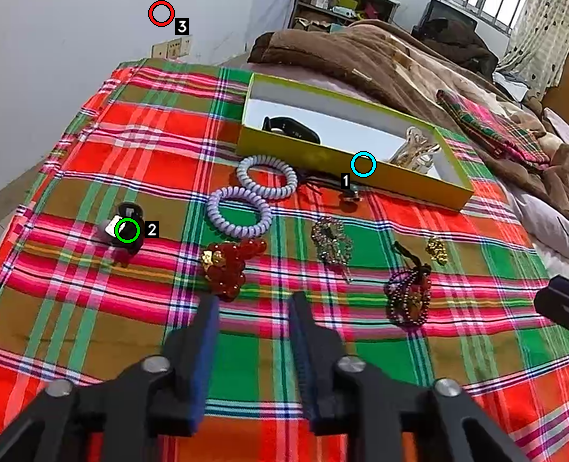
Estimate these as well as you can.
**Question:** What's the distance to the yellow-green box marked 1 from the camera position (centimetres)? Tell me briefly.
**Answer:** 30.9 cm.

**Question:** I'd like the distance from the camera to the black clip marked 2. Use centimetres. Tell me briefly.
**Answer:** About 20.0 cm.

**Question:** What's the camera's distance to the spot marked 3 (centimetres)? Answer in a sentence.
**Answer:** I'd say 92.6 cm.

